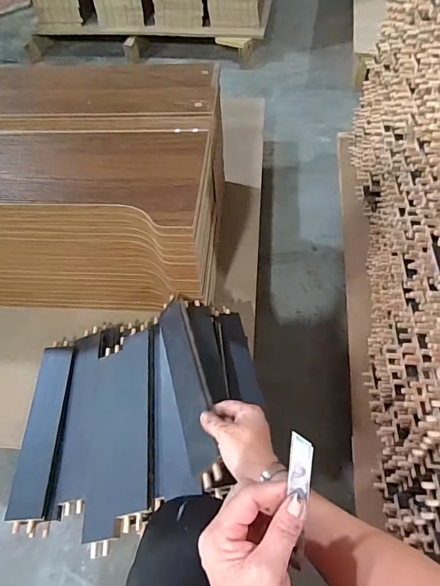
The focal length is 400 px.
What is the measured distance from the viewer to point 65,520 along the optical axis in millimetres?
725

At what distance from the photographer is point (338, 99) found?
1.56m

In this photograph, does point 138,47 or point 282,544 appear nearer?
point 282,544

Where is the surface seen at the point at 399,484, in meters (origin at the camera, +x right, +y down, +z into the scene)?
(0.273, 0.292, 0.615)

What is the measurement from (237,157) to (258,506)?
3.253 ft

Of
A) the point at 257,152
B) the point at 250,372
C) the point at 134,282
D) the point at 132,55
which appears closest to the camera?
the point at 250,372

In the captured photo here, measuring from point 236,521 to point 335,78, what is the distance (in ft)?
5.78

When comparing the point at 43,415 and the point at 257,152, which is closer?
the point at 43,415

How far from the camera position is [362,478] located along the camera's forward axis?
0.66 metres

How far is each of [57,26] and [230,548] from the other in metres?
2.28

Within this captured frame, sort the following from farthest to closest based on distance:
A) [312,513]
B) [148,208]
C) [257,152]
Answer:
[257,152]
[148,208]
[312,513]

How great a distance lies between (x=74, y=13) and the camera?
1851mm

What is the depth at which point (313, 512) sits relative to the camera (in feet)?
1.23

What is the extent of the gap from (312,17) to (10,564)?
2.55m

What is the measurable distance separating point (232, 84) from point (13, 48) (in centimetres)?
114.6

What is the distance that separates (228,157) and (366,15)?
3.562 feet

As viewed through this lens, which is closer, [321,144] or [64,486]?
[64,486]

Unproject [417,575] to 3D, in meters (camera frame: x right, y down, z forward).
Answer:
(0.148, 0.211, 0.301)

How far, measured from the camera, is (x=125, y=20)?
72.04 inches

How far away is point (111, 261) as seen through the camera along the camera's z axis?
743 millimetres

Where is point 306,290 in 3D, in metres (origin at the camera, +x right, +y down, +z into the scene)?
(0.223, -0.006, 1.035)

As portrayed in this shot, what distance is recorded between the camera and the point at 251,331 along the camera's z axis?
0.81 metres

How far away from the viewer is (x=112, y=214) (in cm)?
62.7
